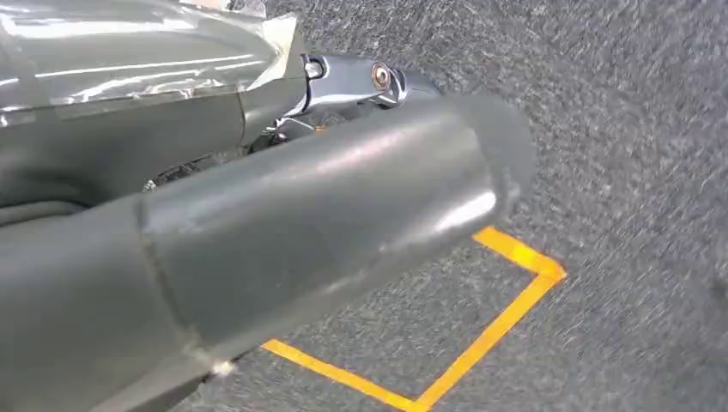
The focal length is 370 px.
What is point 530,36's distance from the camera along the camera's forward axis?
491 millimetres

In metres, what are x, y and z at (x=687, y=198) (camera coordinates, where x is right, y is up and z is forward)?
(0.520, 0.016, 0.591)

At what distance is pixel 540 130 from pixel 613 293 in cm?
36.9

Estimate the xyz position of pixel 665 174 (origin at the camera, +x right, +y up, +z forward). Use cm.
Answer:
(47.1, 5.3, 57.4)

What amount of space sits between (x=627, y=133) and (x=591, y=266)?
244mm

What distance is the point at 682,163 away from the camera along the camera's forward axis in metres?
0.564

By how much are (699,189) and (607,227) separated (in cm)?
14.1

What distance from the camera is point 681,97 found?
1.701ft

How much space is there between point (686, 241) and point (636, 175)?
173 mm

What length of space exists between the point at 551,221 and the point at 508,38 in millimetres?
304

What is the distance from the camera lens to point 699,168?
0.567m

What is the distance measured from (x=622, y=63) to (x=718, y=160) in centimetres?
23.1

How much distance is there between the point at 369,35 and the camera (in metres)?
0.500

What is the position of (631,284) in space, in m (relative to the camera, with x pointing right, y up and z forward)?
(0.492, -0.140, 0.677)

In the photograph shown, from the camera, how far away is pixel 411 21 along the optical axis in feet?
1.610

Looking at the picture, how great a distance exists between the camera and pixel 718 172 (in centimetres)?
56.9

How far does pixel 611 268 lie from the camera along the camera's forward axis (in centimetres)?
66.1

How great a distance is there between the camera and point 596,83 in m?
0.515
